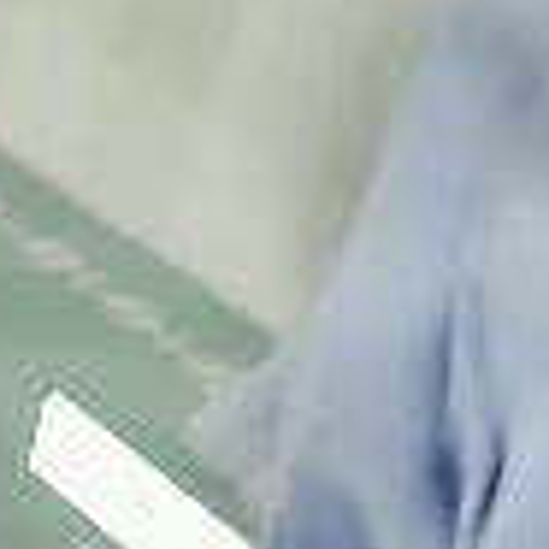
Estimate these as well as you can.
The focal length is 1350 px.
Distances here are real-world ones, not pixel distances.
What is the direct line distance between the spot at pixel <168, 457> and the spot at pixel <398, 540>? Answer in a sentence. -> As the crow flies, the spot at pixel <168, 457> to the spot at pixel <398, 540> is 3.0 in.
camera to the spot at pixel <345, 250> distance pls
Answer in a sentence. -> The distance between the lens and the spot at pixel <345, 250> is 12.1 in.
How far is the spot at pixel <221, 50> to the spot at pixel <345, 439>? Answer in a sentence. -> Measured point to point, the spot at pixel <221, 50> and the spot at pixel <345, 439> are 3.9 in apart.
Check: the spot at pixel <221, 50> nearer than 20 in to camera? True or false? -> true
